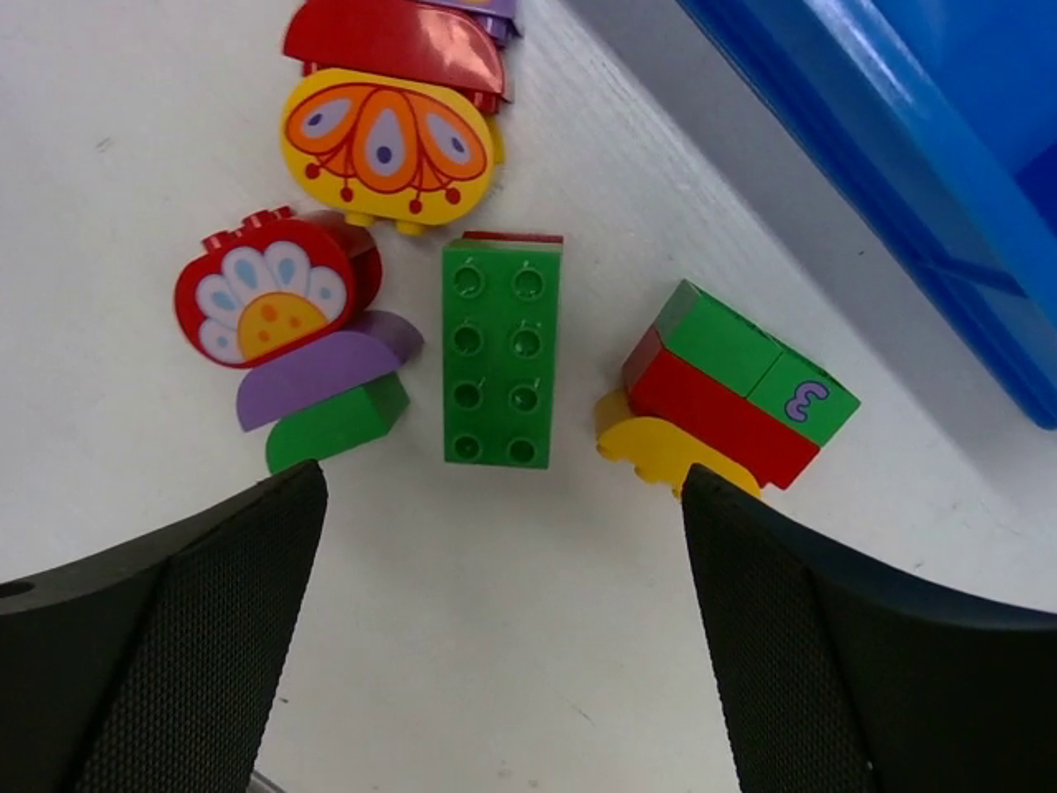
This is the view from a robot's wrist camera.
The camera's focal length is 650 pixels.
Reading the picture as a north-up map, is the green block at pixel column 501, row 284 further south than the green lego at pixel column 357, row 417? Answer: no
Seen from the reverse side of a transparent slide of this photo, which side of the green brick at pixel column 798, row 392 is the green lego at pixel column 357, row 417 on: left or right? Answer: right
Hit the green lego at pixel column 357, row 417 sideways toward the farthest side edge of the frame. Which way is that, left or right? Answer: right
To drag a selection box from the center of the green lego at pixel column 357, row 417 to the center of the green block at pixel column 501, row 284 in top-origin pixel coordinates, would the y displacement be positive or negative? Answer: negative
